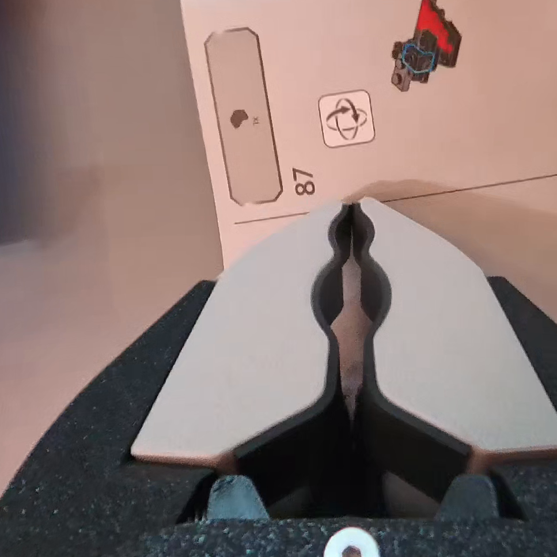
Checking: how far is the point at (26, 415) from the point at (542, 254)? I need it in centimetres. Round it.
17 centimetres
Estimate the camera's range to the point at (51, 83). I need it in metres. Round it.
0.17 metres
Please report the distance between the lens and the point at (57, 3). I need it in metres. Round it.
0.17 metres
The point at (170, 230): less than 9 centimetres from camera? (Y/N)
N
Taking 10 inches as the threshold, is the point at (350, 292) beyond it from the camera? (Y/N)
N
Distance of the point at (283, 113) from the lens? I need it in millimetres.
149 millimetres
